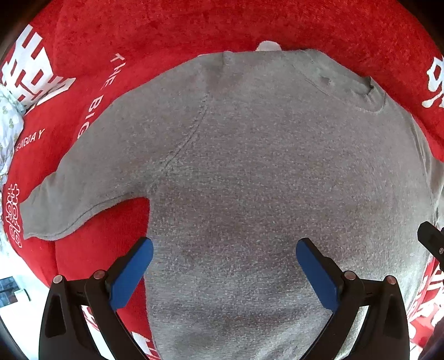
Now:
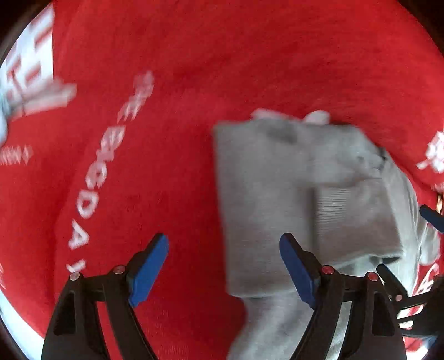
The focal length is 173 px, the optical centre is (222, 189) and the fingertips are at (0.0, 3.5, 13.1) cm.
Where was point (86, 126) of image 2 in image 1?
[81, 104]
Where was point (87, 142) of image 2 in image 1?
[81, 113]
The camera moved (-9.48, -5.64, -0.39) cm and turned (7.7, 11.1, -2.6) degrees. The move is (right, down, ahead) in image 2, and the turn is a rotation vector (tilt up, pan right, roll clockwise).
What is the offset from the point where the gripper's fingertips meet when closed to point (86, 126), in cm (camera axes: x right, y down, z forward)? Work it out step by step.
Match in image 1: (81, 104)
Lens distortion: too large to triangulate
Depth ≈ 17.0 cm
Right of the camera ≈ -18.7 cm
Down from the camera ≈ -8.7 cm
From the fingertips = (right, down, depth) − fingertips = (-18.7, -8.7, 17.0) − (0.0, 3.5, 13.1) = (-18.7, -12.2, 3.9) cm
Would the fingertips close on that exact spot? no
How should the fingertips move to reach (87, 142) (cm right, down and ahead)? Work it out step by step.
Match in image 1: (81, 113)
Lens distortion: too large to triangulate
Depth ≈ 16.7 cm
Right of the camera ≈ -17.5 cm
Down from the camera ≈ -6.2 cm
From the fingertips = (right, down, depth) − fingertips = (-17.5, -6.2, 16.7) − (0.0, 3.5, 13.1) = (-17.5, -9.7, 3.6) cm
Would the fingertips close on that exact spot? no
